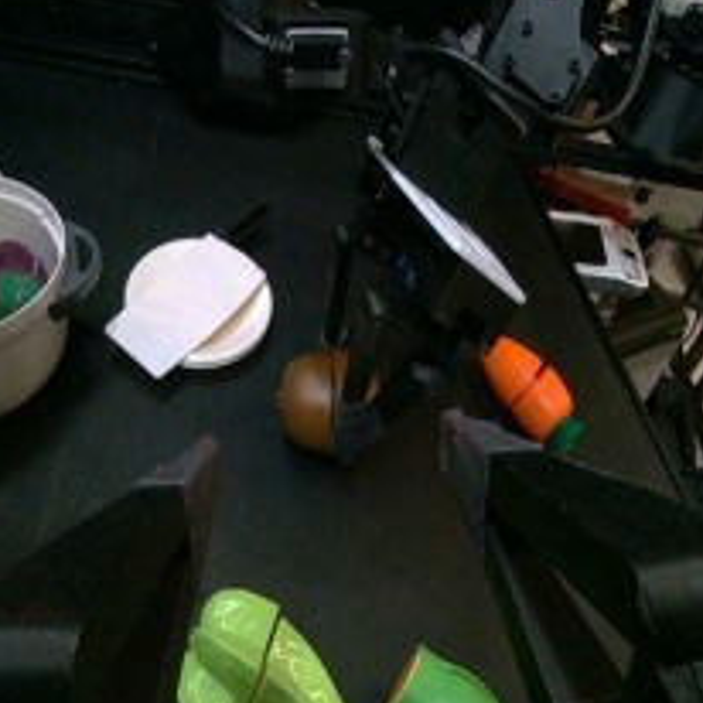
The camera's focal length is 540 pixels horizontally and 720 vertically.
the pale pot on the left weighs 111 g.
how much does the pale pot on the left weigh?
the pale pot weighs 111 g.
Please identify which of the surface at x=428, y=424 and the surface at x=291, y=261 is nearest the camera.
the surface at x=428, y=424
Quick one: the carrot near x=523, y=380 or the surface at x=42, y=346, which is farther out from the camera?
the carrot near x=523, y=380
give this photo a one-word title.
robotics
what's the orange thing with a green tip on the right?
it looks like a toy carrot.
Which of the surface at x=179, y=223 or the surface at x=220, y=148 is the shorter distance from the camera?
the surface at x=179, y=223
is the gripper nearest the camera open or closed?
it's open
